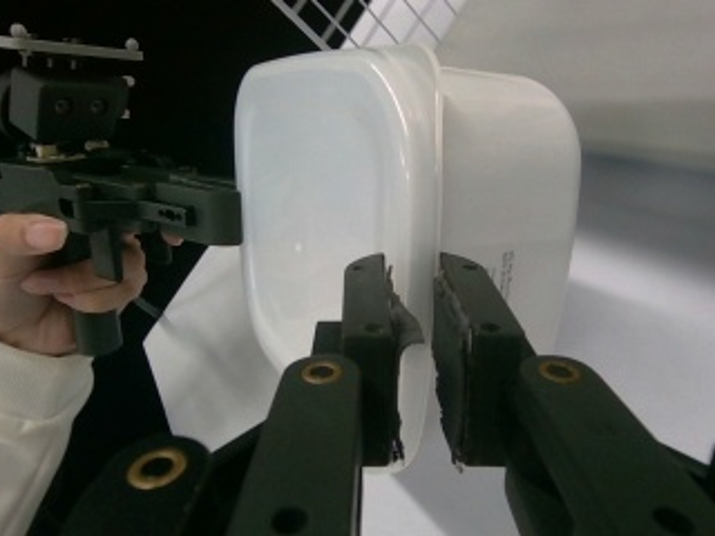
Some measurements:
Query: I'm trying to tell which is farther from the camera, the point at x=275, y=182 or the point at x=537, y=175. Reply in plain English.
Result: Looking at the point at x=275, y=182 and the point at x=537, y=175, the one further back is the point at x=275, y=182.
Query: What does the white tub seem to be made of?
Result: It seems to be made of plastic.
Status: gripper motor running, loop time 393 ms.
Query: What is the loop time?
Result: The loop time is 393 ms.
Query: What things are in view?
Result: In view are a white lidded tub, black gripper jaws, a hand in a white sleeve holding a black handheld device, and part of a white wire grid.
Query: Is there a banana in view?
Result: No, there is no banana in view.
Query: Camera distance of the point at x=403, y=188 in centimetres? Reply in plain English.
Result: The point at x=403, y=188 sits 10.7cm from the camera.
